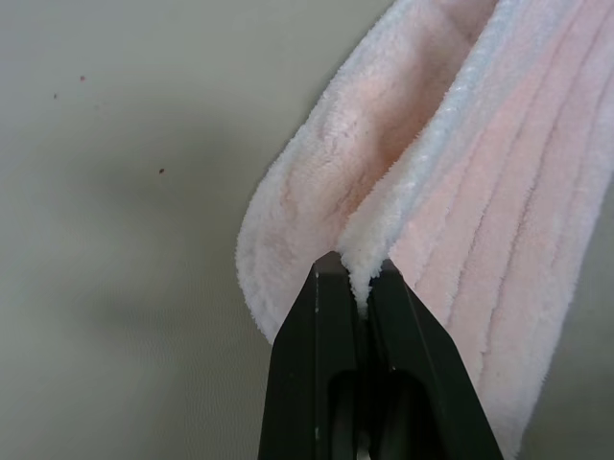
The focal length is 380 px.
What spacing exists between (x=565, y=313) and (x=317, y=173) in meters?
0.101

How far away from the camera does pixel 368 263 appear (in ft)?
0.245

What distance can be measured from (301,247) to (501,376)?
7.5 cm

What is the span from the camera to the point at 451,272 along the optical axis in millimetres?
122

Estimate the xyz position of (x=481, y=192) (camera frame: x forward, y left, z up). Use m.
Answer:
(0.135, -0.063, 0.015)

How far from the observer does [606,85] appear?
0.160 meters

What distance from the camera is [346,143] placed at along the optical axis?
0.136 meters

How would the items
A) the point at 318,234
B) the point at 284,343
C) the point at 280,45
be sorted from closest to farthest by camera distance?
the point at 284,343
the point at 318,234
the point at 280,45

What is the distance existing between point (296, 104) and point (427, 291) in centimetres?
9.4

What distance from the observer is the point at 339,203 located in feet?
0.418

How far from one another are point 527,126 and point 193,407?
0.161 m

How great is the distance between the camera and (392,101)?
0.147m

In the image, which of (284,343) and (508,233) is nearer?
(284,343)

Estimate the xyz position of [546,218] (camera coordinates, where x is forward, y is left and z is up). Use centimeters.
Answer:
(13.8, -8.8, 0.5)

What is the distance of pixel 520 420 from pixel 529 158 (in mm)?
94

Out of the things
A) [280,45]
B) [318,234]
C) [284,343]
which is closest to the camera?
[284,343]

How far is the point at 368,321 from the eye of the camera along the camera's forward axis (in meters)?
0.069

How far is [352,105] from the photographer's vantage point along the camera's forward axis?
143mm

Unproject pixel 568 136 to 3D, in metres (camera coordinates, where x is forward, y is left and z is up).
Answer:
(0.150, -0.105, 0.039)

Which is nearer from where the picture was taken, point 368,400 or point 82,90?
point 368,400

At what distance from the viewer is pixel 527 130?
147 mm
